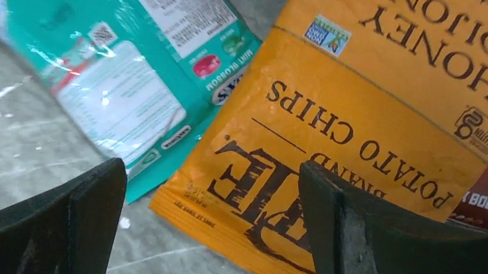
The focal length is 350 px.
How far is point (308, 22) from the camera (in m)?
0.208
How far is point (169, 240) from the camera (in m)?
0.236
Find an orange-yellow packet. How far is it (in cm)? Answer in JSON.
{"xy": [372, 81], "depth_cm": 20.4}
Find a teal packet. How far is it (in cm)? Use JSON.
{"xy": [141, 49], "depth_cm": 20.3}
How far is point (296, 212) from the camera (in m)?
0.211
